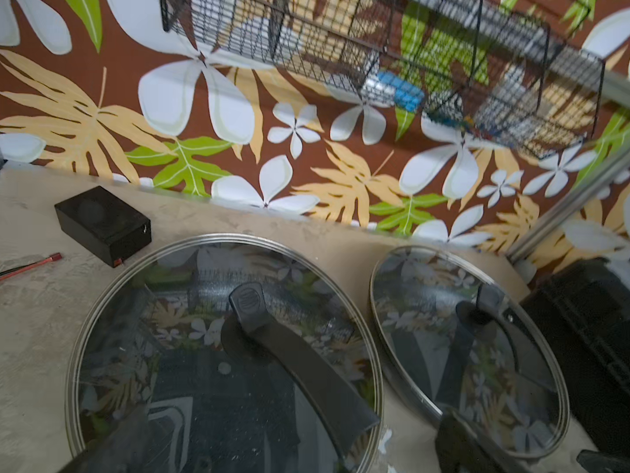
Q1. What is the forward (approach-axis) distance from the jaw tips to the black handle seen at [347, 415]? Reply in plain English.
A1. The along-axis distance from the fingertips to the black handle seen at [347, 415] works out to 73 millimeters.

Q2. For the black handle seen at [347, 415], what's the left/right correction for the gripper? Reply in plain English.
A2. The lateral move that lines the hand up with the black handle seen at [347, 415] is 36 millimeters to the right.

